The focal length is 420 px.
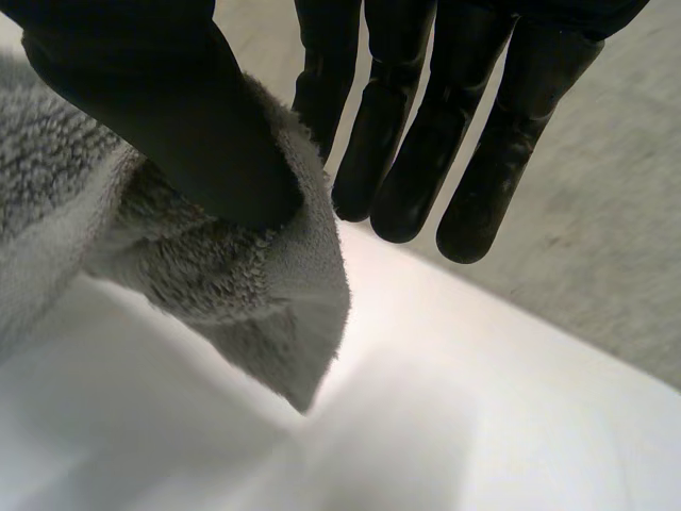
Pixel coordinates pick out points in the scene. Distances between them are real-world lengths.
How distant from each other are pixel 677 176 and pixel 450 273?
0.952ft

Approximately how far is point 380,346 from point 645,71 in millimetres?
443

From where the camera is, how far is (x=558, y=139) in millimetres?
541

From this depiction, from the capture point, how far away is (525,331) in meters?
0.540

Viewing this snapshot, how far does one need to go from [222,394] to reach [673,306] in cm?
54.9

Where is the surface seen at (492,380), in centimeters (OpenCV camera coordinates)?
(16.9, 14.0, 45.4)

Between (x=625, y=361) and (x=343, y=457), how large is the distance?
43.5 cm

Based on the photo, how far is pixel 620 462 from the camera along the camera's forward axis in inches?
16.37

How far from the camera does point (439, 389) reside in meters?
0.425

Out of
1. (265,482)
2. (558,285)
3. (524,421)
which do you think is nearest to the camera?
(265,482)

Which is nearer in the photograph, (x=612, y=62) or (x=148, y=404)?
(x=148, y=404)

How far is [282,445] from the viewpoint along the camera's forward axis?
1.079ft

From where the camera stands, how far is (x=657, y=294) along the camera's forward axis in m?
0.527

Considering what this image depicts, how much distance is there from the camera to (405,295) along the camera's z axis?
53.5 centimetres

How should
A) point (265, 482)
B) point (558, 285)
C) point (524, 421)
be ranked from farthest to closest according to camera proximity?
1. point (558, 285)
2. point (524, 421)
3. point (265, 482)

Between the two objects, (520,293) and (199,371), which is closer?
(199,371)

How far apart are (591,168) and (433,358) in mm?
320

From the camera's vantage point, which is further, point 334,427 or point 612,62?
point 612,62

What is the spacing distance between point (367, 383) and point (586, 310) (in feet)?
1.173

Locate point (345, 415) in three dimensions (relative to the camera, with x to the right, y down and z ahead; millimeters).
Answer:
(8, 144, 367)

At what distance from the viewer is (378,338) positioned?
45.8 cm

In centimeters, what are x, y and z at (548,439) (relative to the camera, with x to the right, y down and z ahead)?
(21.0, 18.6, 41.2)

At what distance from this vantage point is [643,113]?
49.3cm
